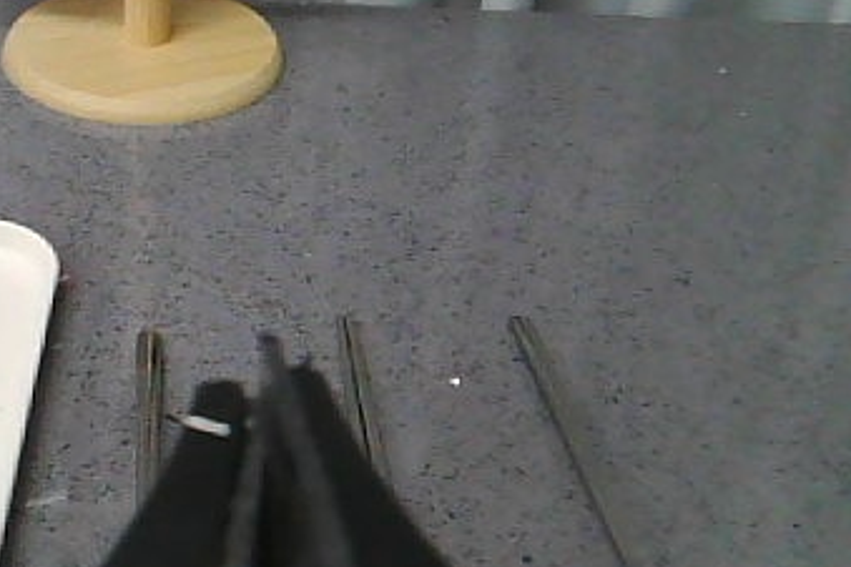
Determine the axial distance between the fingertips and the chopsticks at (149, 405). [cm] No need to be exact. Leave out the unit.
28

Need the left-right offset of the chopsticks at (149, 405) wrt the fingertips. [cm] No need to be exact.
4 to the left

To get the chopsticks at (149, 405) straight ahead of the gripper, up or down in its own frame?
down

